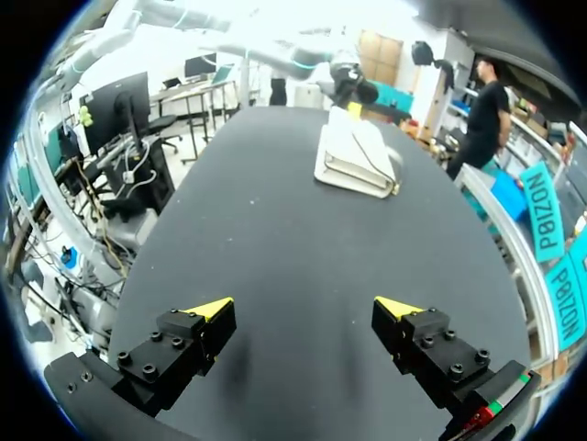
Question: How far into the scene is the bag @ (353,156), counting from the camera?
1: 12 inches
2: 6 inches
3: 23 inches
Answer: 1

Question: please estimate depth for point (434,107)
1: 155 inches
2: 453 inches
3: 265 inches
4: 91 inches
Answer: 4

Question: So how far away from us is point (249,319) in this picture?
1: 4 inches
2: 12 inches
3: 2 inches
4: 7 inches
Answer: 4

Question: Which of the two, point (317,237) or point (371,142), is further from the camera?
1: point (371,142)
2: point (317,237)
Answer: 1

